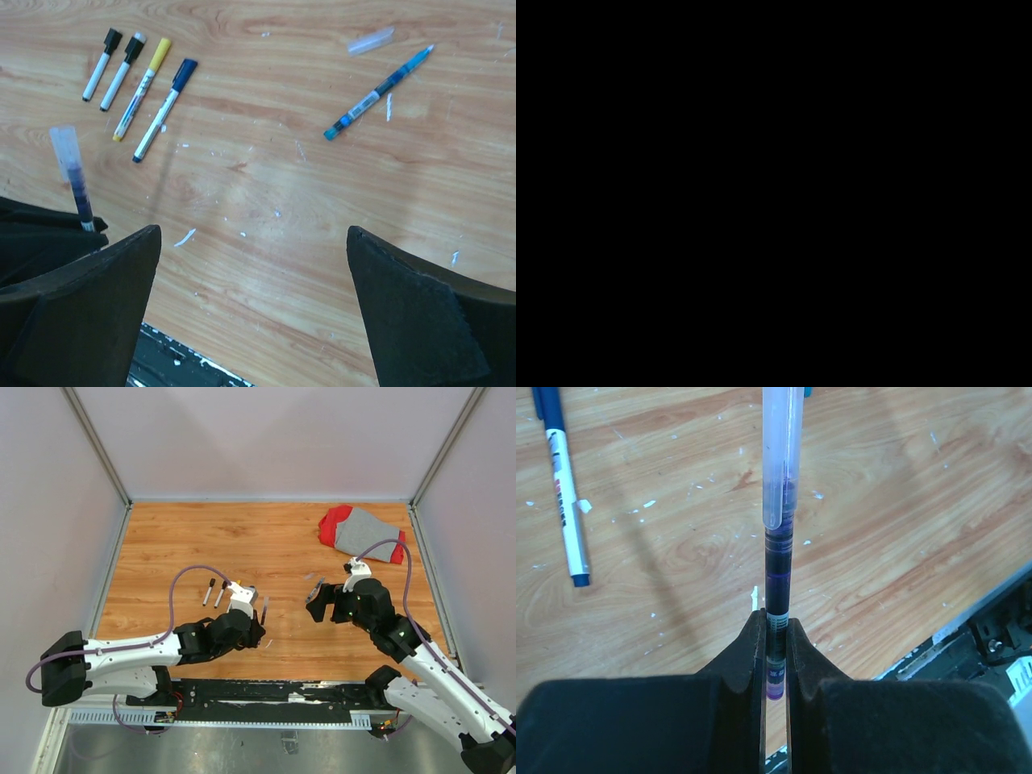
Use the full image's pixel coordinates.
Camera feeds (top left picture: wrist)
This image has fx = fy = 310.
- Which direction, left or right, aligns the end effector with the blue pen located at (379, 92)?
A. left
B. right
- B
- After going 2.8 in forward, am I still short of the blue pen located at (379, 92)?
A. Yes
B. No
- A
